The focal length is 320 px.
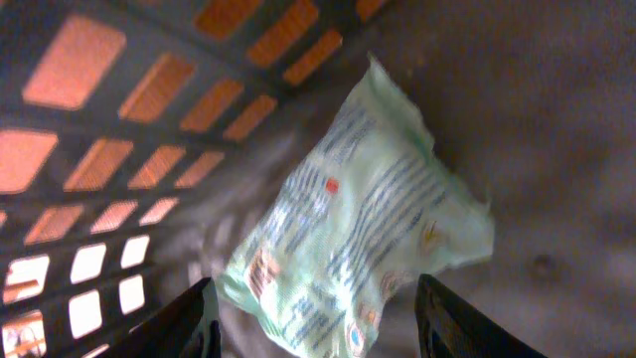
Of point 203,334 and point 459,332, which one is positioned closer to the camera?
point 459,332

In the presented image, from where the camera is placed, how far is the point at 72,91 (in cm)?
8.0

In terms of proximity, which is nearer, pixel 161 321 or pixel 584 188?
pixel 161 321

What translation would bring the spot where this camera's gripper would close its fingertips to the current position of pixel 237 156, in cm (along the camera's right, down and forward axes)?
(-3.8, -4.5, 5.7)

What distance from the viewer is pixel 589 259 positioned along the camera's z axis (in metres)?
0.120

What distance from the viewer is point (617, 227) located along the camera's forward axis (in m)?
0.117

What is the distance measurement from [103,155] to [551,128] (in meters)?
0.160

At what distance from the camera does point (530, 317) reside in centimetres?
12.8

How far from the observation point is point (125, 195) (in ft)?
0.425

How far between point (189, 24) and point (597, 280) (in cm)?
16.2

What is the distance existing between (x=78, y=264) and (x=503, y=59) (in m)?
0.199

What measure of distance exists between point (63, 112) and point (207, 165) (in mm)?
66

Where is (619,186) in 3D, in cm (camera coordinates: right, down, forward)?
(10.9, 0.2, 11.6)

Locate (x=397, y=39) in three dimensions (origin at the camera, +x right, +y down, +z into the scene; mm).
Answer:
(33, -59, 134)

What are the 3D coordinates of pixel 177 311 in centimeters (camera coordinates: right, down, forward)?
(-3.2, 3.0, 7.3)

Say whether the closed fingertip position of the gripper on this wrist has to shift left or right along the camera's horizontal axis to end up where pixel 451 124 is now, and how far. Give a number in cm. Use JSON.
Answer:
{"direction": "right", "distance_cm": 5.6}

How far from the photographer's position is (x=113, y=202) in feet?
0.421

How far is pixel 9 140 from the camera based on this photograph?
3.19 inches

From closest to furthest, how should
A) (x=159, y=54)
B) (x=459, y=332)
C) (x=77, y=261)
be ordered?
(x=459, y=332) < (x=159, y=54) < (x=77, y=261)

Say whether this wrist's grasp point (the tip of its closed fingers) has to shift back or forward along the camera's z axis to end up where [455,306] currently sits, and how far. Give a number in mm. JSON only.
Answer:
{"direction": "back", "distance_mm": 22}

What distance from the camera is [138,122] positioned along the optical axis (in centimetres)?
10.1

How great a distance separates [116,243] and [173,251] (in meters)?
0.032

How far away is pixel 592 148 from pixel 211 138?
0.145 m

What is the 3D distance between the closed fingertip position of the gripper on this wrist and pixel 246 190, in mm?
85

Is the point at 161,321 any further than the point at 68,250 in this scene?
No

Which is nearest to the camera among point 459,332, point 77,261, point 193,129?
point 459,332

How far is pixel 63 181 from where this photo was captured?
4.06 inches
